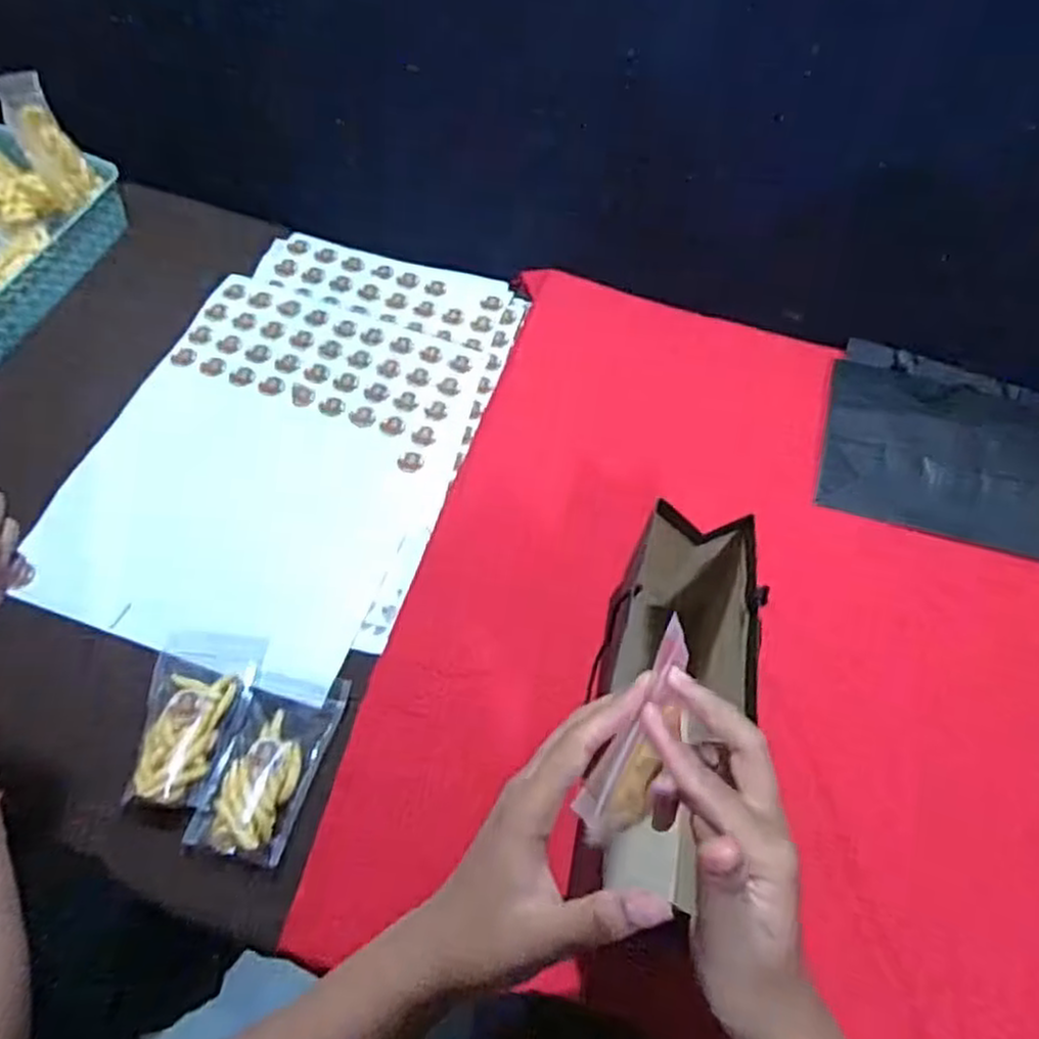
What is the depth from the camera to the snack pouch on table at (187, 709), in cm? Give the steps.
Opposite edges: (220, 633), (161, 807)
True size parallel to the image plane ≈ 16.9 cm
Size in the image = sqrt((220 - 161)^2 + (807 - 633)^2) = 184 px
Focal length ≈ 760 px
Depth = focal length * true size / size in the image = 760 * 16.9 / 184 = 69.8 cm
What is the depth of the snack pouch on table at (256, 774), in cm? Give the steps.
Opposite edges: (337, 679), (261, 868)
True size parallel to the image plane ≈ 18.4 cm
Size in the image = sqrt((337 - 261)^2 + (868 - 679)^2) = 204 px
Depth = focal length * true size / size in the image = 760 * 18.4 / 204 = 68.5 cm
